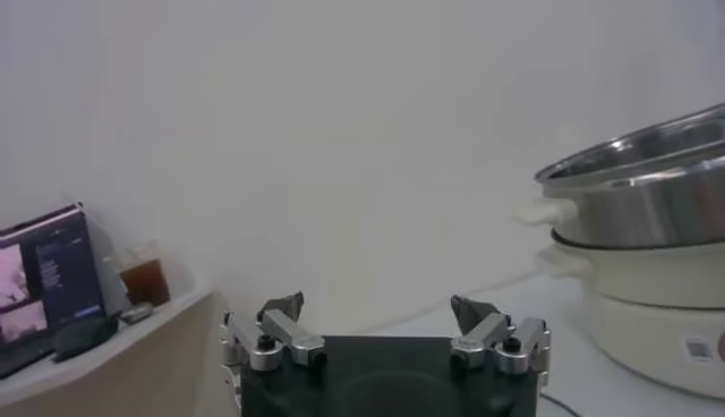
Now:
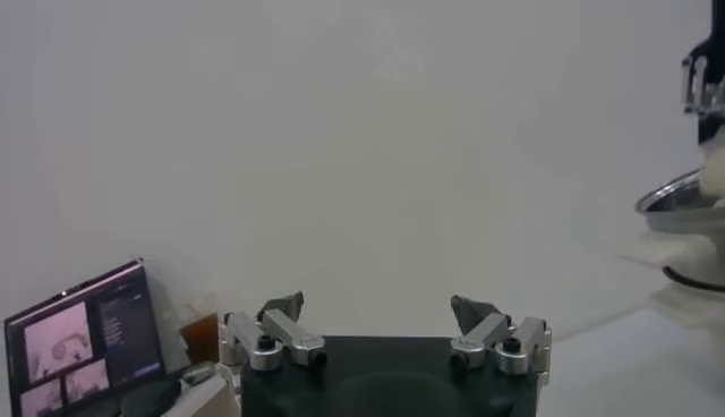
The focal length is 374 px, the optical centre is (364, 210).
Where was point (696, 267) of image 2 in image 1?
[563, 226]
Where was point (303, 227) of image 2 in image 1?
[246, 179]
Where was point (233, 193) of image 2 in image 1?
[177, 141]
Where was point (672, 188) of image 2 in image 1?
[569, 163]
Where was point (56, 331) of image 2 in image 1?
out of view
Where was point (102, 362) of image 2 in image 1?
[39, 303]
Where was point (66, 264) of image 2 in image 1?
out of view
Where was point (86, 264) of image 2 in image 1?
[20, 206]
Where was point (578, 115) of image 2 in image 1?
[512, 88]
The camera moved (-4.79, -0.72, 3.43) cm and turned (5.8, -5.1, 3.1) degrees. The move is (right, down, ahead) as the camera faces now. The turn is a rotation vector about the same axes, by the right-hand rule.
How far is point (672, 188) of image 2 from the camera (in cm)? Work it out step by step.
In image 1: (569, 163)
Lens distortion: small
Without the rotation = (569, 163) rotated by (-5.8, 5.1, -3.1) degrees = (610, 187)
Disparity in x = 610 − 672 = -62 px
Pixels from centre = 610 − 364 = 246 px
Depth = (focal length × move right − pixels from centre × move ahead) / disparity = (374 × (-4.79) − 246 × 3.43) / (-62) = (-1791.46 − 843.78) / (-62) = -2635.24 / (-62) = 42.5 cm
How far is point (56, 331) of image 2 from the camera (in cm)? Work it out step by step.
In image 1: out of view, so can't triangulate
Depth by eye ≈ 79.2 cm
